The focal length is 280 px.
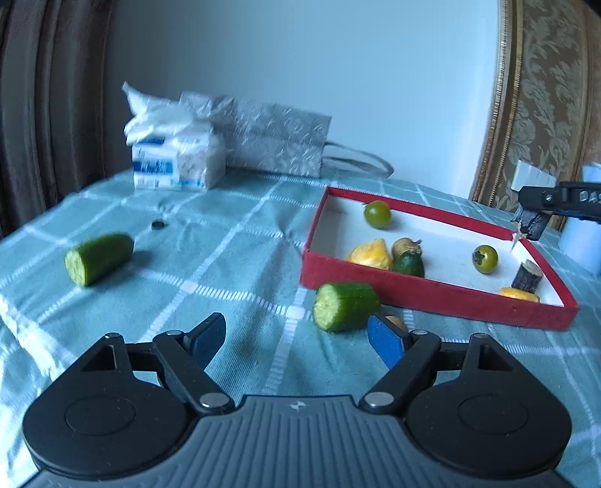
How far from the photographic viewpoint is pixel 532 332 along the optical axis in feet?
0.67

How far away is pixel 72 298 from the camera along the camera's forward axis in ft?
0.56

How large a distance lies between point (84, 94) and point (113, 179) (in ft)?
2.04

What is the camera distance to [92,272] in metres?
0.18

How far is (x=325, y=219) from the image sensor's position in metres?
0.35

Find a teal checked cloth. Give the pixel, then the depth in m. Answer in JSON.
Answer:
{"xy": [233, 210], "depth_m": 0.345}

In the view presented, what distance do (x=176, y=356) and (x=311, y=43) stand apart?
2.668 ft

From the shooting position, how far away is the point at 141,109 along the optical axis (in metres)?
0.34

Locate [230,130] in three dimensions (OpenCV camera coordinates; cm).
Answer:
(-12.2, -21.7, 46.5)

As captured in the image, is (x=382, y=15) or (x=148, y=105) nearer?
(x=148, y=105)

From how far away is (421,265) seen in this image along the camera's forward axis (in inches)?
8.63

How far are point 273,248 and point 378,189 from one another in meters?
0.32

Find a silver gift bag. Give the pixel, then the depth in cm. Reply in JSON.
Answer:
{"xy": [278, 141], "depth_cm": 48.1}

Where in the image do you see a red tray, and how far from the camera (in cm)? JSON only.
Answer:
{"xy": [432, 297], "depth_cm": 20.8}

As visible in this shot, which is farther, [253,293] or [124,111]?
[124,111]

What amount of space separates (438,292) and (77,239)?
364mm

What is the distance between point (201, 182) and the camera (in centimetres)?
38.5

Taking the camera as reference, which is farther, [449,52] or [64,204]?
[449,52]

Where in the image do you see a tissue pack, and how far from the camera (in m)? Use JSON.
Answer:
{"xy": [175, 158], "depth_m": 0.361}

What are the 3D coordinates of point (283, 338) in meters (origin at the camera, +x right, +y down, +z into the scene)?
(-0.010, 0.059, 0.183)

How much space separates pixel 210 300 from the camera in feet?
0.67
